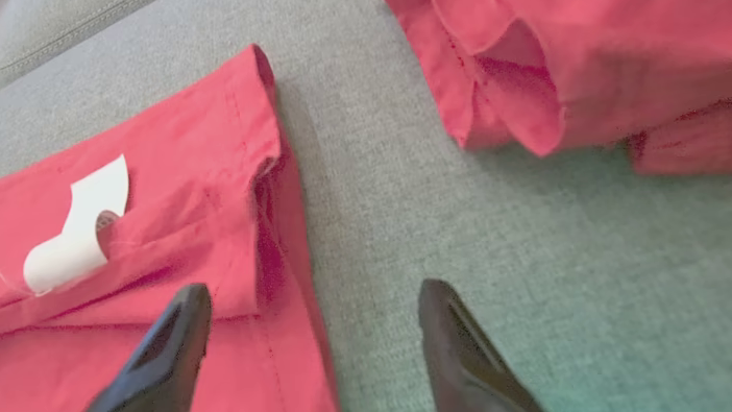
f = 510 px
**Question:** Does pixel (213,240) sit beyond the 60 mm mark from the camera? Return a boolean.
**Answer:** True

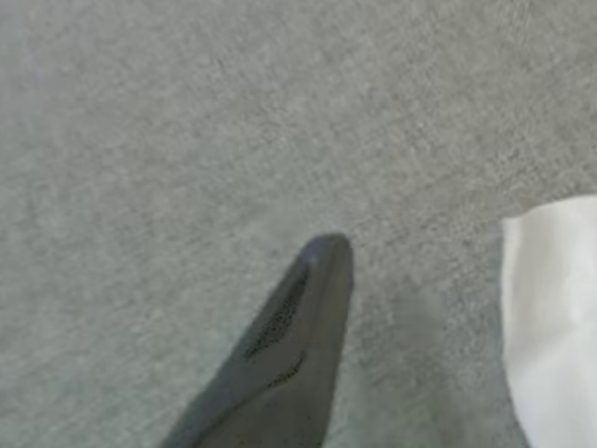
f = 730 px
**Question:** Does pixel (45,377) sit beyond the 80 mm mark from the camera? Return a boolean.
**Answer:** True

